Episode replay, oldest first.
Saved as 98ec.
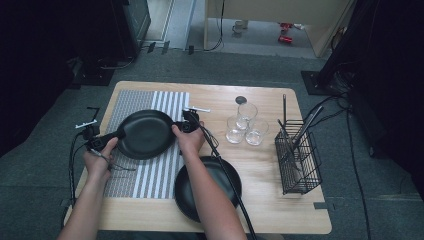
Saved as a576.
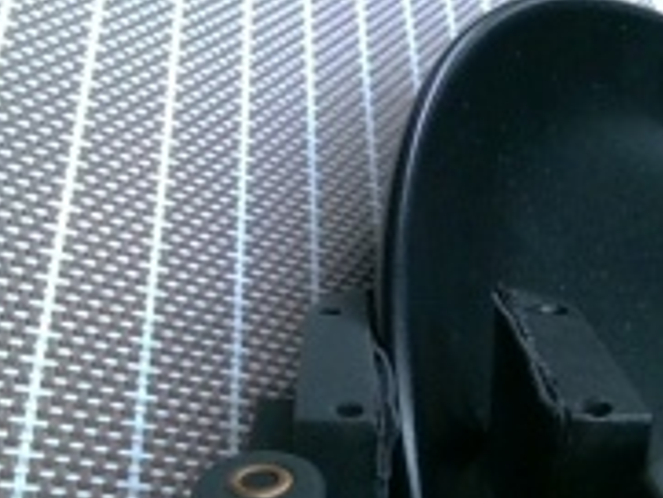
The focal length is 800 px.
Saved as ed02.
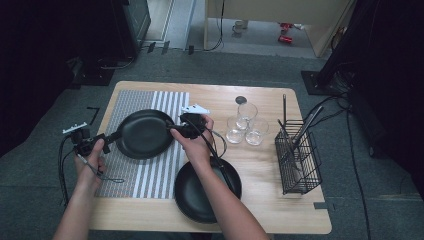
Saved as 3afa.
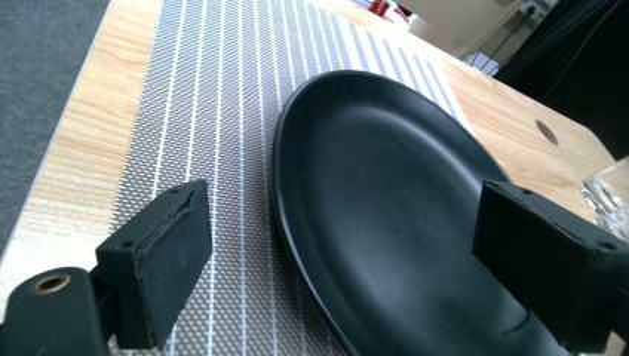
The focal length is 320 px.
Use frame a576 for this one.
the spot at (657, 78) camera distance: 7.3 inches
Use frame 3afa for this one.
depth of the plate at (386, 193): 7.9 inches
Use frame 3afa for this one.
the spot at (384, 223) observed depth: 7.3 inches
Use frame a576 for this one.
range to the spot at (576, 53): 6.7 inches
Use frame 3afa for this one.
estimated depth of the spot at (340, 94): 8.1 inches
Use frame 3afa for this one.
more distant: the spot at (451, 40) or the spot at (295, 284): The spot at (451, 40)
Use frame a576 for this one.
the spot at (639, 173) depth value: 7.2 inches
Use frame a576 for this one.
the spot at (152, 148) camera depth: 4.8 inches
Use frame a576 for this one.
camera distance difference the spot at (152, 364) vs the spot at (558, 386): 1.1 inches
